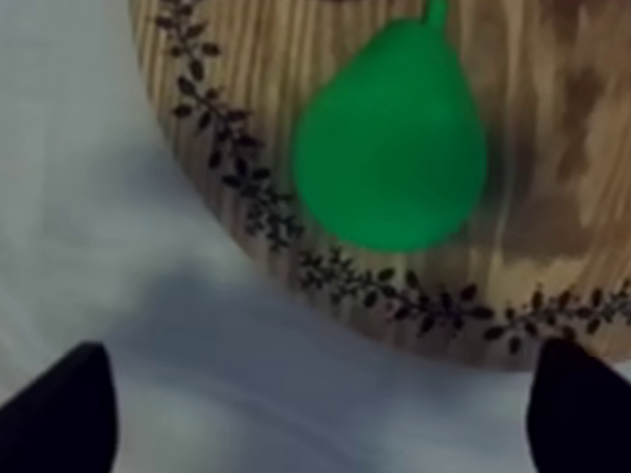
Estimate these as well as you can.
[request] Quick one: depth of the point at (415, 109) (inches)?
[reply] 9.2
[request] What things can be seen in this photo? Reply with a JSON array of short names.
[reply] ["green pear-shaped object", "round wooden board with a dark leaf pattern", "pale surface", "two dark gripper fingers"]
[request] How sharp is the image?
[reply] The image is soft and somewhat blurry, with little fine detail.
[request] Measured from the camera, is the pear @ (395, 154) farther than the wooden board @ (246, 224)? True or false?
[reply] false
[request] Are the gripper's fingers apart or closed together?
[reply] Apart
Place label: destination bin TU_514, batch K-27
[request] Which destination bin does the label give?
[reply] TU_514
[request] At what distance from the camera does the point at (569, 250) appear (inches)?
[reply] 11.4
